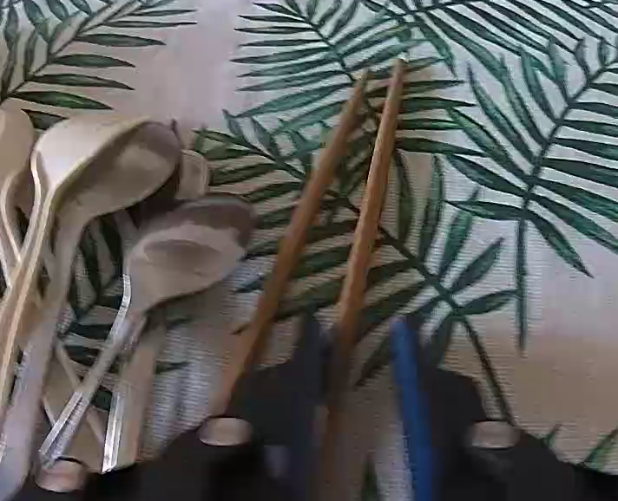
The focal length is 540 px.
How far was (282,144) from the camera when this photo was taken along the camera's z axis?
0.163 meters

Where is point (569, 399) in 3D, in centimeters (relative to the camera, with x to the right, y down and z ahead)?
(6.4, 3.9, 11.9)

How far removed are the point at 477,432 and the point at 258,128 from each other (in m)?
0.119

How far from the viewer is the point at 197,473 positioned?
0.234ft

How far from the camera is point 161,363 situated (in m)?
0.131

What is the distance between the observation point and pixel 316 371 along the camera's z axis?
10.2cm

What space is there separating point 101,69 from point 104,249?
8.1cm

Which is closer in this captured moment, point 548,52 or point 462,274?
point 462,274

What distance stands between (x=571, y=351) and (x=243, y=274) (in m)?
0.089

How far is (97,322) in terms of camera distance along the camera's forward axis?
0.449 ft

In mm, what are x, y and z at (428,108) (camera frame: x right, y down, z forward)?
(39, -46, 168)

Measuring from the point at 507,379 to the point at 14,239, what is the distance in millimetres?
139

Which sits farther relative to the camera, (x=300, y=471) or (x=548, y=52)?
(x=548, y=52)

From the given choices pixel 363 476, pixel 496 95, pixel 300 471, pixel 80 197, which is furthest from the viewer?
pixel 496 95

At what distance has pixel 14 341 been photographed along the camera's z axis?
0.121m

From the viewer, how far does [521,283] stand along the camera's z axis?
136 mm

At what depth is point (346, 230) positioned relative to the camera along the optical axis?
0.481ft

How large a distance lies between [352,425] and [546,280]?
0.213 feet

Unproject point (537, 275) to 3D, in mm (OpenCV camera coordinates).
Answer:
(62, 8, 137)

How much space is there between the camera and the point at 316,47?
0.605 ft

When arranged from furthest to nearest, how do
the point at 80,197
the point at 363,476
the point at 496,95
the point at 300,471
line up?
1. the point at 496,95
2. the point at 80,197
3. the point at 363,476
4. the point at 300,471

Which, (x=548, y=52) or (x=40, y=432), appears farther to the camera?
(x=548, y=52)

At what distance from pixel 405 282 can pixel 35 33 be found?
0.189 metres
